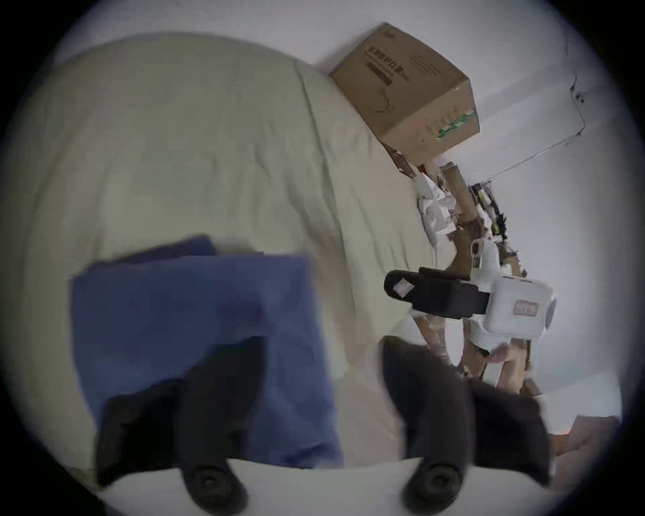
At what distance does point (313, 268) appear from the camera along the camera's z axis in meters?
0.235

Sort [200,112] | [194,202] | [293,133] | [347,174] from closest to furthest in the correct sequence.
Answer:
[194,202]
[200,112]
[293,133]
[347,174]

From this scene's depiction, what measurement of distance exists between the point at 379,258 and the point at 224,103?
385mm

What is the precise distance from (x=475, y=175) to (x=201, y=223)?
2.714 meters

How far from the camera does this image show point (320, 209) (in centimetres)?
27.6

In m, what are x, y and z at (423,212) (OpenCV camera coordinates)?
(0.378, -0.176, 0.643)

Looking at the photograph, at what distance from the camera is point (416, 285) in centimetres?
18.3

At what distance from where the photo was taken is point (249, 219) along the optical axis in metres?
0.197

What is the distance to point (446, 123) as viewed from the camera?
2.043ft

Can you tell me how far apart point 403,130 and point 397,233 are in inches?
22.49

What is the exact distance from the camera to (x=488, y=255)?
0.548ft

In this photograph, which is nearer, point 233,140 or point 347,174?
point 233,140

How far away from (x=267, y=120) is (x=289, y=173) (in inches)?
4.74

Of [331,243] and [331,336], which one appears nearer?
[331,336]

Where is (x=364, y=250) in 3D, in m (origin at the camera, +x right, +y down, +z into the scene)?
(0.070, -0.014, 0.317)

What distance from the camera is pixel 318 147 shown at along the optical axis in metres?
0.329

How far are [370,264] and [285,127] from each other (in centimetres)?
28.7

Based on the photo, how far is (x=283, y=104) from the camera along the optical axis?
1.013 ft

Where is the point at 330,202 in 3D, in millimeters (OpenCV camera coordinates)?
(11, -89, 296)

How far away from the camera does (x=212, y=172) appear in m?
0.181

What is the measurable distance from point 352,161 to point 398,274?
1.025 ft

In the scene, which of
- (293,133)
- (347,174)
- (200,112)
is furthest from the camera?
(347,174)
